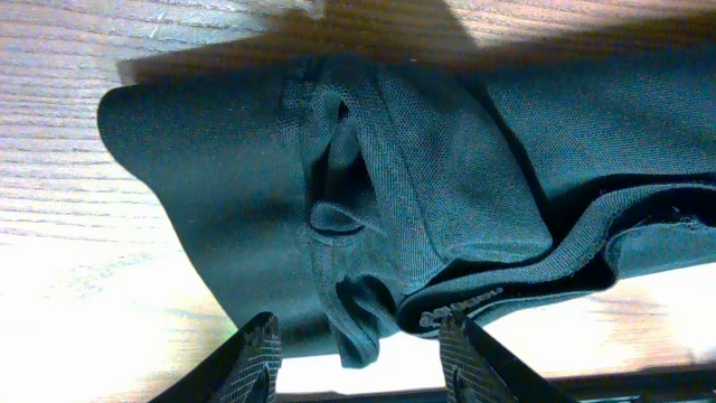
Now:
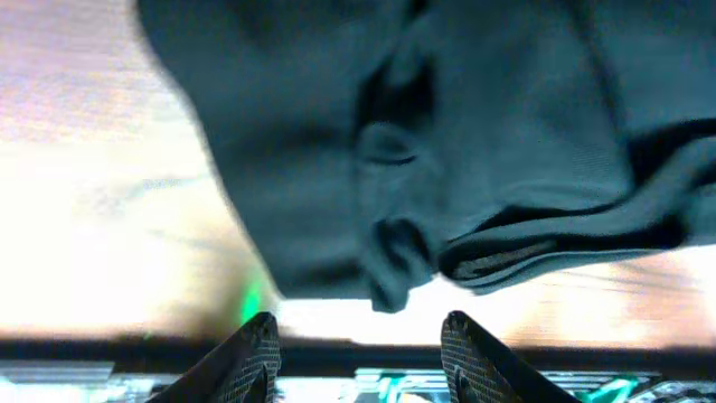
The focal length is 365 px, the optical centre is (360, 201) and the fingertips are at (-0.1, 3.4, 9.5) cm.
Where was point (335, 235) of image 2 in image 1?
[300, 297]
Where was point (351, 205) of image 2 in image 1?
[312, 270]
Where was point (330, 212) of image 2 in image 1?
[293, 276]
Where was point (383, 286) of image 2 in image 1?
[353, 339]
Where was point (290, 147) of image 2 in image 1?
[251, 222]
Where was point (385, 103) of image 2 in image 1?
[328, 186]
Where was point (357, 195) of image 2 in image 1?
[315, 261]
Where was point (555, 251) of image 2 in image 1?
[502, 299]
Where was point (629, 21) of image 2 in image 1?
[528, 104]
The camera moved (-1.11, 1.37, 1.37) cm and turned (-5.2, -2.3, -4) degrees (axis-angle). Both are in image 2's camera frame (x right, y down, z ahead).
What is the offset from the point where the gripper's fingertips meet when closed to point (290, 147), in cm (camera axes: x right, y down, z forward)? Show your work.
Match in image 1: (251, 222)
Lens distortion: small
With the camera's turn undone = (251, 222) rotated by (5.2, 2.3, 4) degrees = (267, 182)
Parallax in y = 182 - 147 = 35 px
Pixels from centre = 182 - 201 = -19 px
Depth = (focal length × move down - pixels from centre × move ahead) / parallax = (365 × 1.37 - (-19) × 1.37) / 35 = (500.05 - (-26.03)) / 35 = 526.08 / 35 = 15.0 cm
Right of the camera = (x - centre x) × depth / focal length = (290 - 360) × 15.0 / 365 = -2.9 cm
Down from the camera = (y - centre y) × depth / focal length = (147 - 201) × 15.0 / 365 = -2.2 cm
Offset = (right, down, depth) - fingertips = (-2.9, -2.2, 15.0) - (-0.1, 3.4, 9.5) = (-2.8, -5.6, 5.5) cm
Between the fingers? no
